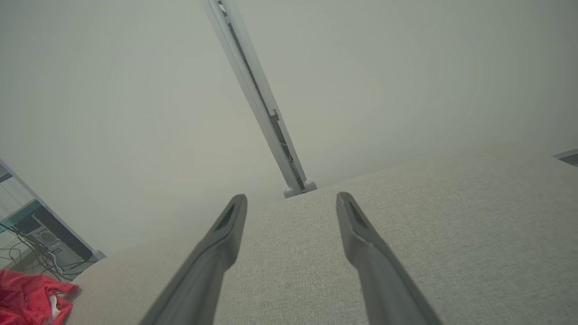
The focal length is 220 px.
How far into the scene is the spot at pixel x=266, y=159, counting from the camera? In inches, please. 28.6 in.
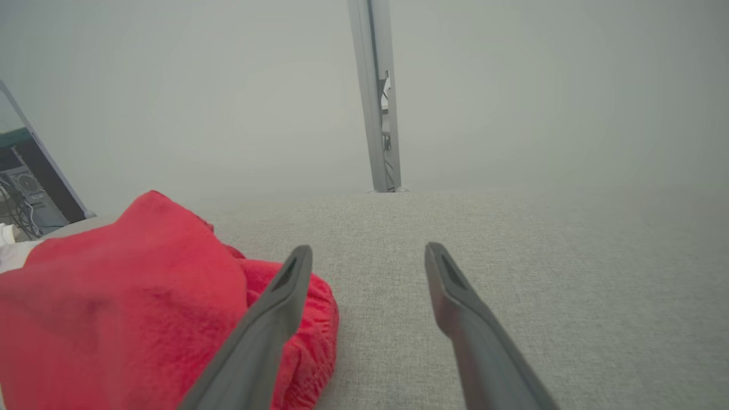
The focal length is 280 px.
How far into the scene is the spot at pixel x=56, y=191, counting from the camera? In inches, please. 52.8 in.
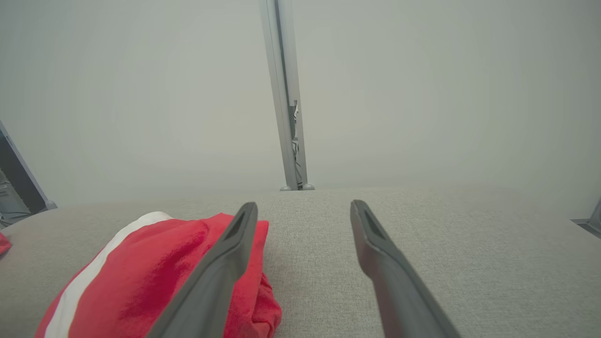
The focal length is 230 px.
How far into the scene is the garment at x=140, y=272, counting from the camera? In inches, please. 6.1 in.
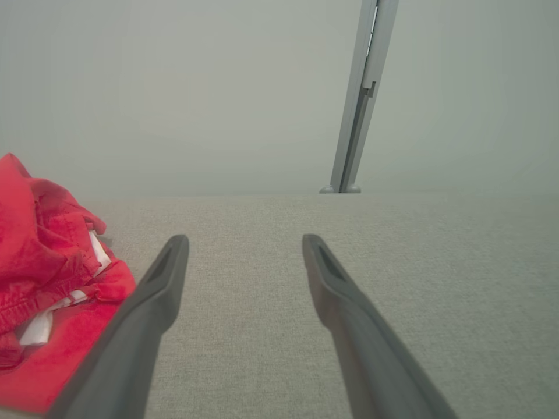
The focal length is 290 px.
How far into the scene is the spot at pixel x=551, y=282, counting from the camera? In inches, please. 12.5 in.
